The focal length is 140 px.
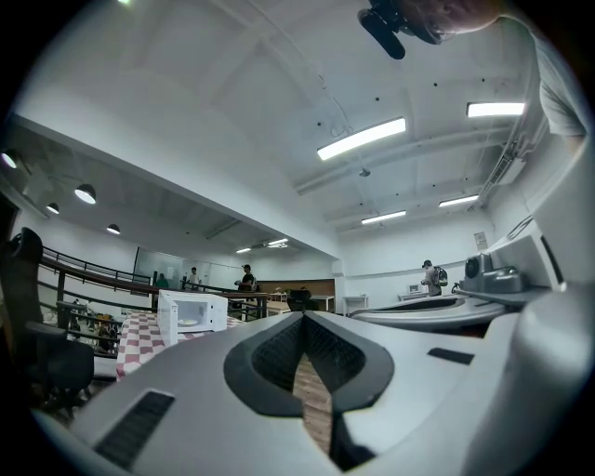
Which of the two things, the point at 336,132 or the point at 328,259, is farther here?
the point at 328,259

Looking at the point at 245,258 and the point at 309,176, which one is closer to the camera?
the point at 309,176

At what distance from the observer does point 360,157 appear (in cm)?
191.9

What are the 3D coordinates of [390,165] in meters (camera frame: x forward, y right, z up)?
(2.574, 2.038, 1.686)

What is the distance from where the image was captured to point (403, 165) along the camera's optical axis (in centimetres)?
247.4

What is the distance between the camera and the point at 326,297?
191.82 inches

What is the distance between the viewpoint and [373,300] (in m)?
4.186

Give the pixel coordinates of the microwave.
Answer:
[192, 317]

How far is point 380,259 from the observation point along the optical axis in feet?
14.203

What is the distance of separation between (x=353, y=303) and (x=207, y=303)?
481.8 centimetres

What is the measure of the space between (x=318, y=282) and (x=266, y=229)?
3.664m

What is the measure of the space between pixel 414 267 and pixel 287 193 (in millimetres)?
4327

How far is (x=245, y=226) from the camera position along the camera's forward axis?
5.323 metres

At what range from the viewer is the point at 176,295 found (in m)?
0.676

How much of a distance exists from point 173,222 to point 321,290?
260.76 inches

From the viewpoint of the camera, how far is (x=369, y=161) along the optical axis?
2.464m

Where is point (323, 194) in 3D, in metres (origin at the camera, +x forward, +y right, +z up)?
(3.726, 0.663, 1.296)

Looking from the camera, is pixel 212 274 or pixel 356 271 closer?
pixel 356 271
